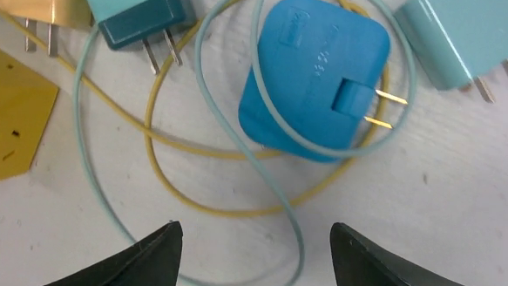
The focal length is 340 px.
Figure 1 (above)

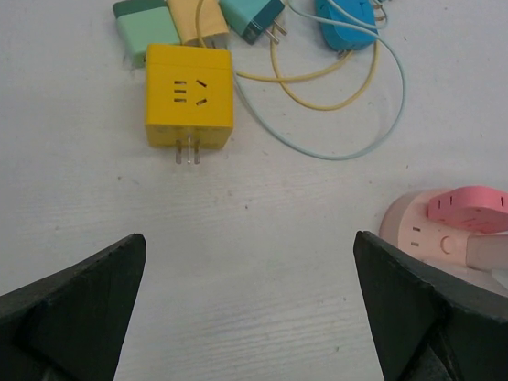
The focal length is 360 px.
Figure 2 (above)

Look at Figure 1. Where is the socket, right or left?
left

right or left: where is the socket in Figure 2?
right

